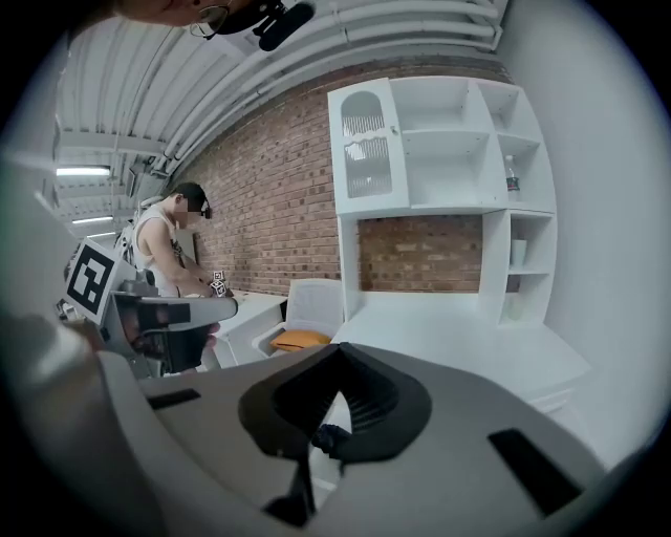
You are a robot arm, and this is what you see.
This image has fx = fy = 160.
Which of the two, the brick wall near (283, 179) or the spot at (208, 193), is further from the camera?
the spot at (208, 193)
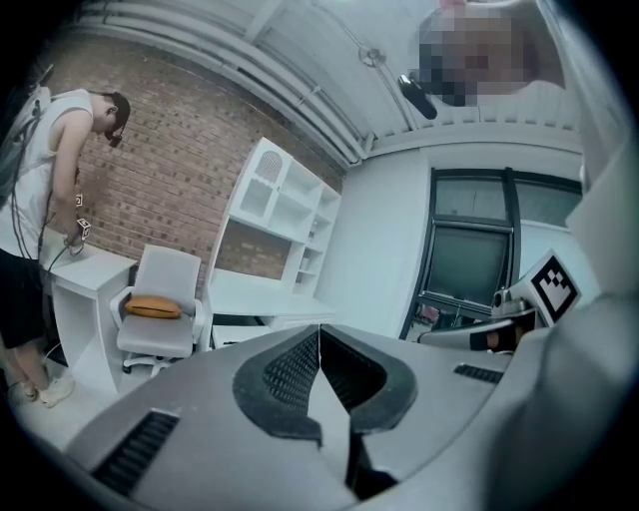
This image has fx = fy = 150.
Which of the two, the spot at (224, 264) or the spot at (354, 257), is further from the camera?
the spot at (354, 257)
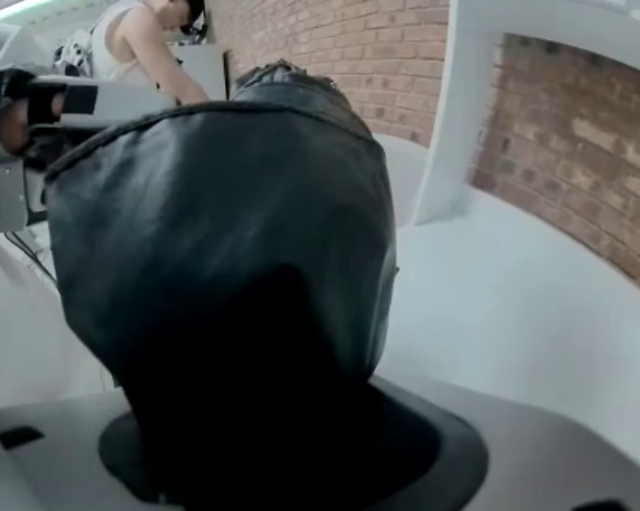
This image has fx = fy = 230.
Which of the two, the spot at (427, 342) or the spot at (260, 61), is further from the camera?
the spot at (260, 61)
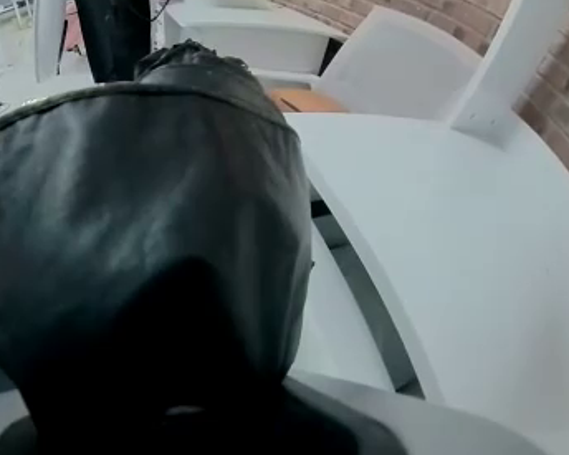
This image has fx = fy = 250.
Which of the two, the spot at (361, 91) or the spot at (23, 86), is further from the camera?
the spot at (23, 86)
